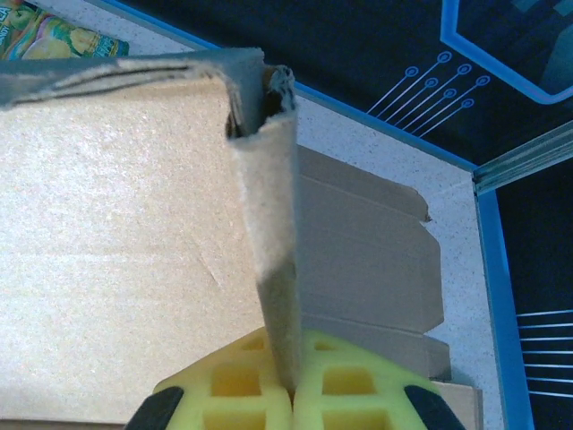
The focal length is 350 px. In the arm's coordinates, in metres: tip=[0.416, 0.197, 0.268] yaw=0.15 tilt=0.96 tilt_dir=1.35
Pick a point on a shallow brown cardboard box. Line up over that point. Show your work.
Shallow brown cardboard box: pixel (128, 281)
Where the gripper would land: (159, 364)
Error right in the picture ~ -0.041 m
Error up in the picture ~ 0.026 m
Picture right, in the arm's axes = (cos(yaw), sin(yaw)) = (cos(0.15), sin(0.15)) = (0.989, 0.149)
Picture up, in the arm's axes = (-sin(yaw), cos(yaw)) = (-0.149, 0.989)
Move = error right * picture right + error up * picture up = -0.041 * (0.989, 0.149) + 0.026 * (-0.149, 0.989) = (-0.044, 0.020) m
New position = tip + move = (0.416, 0.197) + (-0.044, 0.020) = (0.372, 0.217) m
Length of the move = sqrt((-0.044)**2 + 0.020**2) = 0.048 m
Lined up before the move (within 0.02 m)? 0.048 >= 0.02, so no
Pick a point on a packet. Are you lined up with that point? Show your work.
Packet: pixel (32, 33)
Where the gripper would land: (159, 364)
Error right in the picture ~ -0.146 m
Error up in the picture ~ 0.265 m
Picture right, in the arm's axes = (cos(yaw), sin(yaw)) = (cos(0.15), sin(0.15)) = (0.989, 0.149)
Picture up, in the arm's axes = (-sin(yaw), cos(yaw)) = (-0.149, 0.989)
Move = error right * picture right + error up * picture up = -0.146 * (0.989, 0.149) + 0.265 * (-0.149, 0.989) = (-0.184, 0.240) m
New position = tip + move = (0.416, 0.197) + (-0.184, 0.240) = (0.232, 0.437) m
Length of the move = sqrt((-0.184)**2 + 0.240**2) = 0.302 m
Lined up (within 0.02 m)? 0.302 >= 0.02, so no
